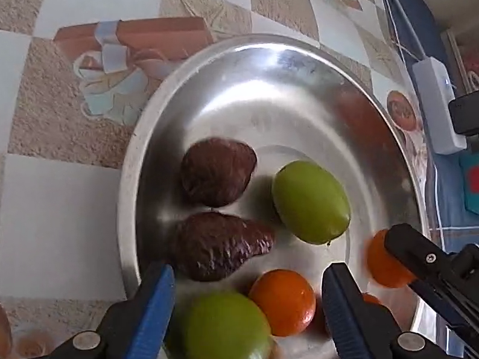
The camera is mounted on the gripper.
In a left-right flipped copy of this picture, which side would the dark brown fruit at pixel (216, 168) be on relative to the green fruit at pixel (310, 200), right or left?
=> Right.
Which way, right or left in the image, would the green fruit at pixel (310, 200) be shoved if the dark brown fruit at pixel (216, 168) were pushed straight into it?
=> Right.
